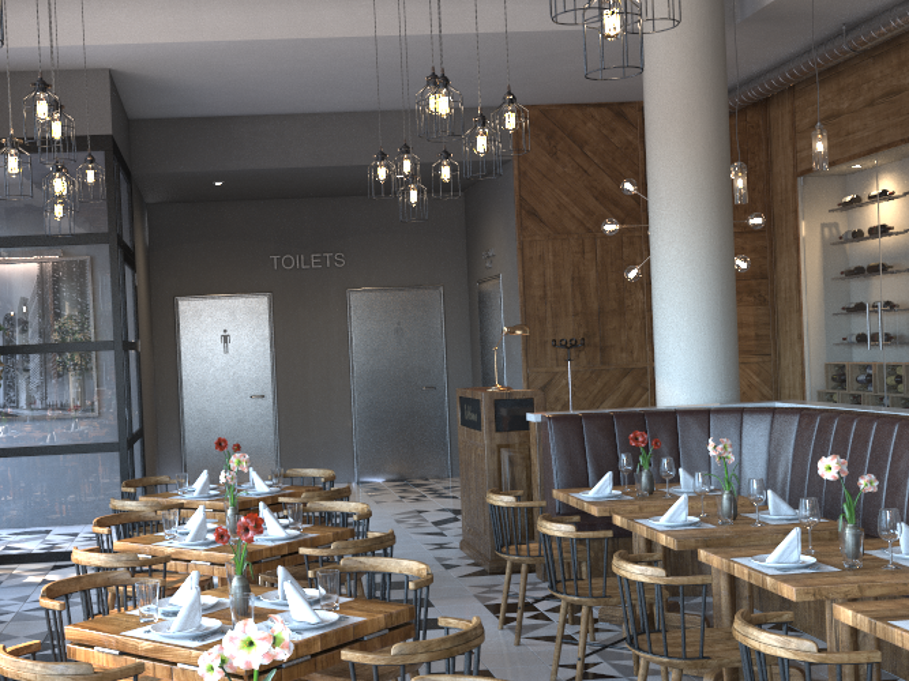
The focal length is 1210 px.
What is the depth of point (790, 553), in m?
4.518
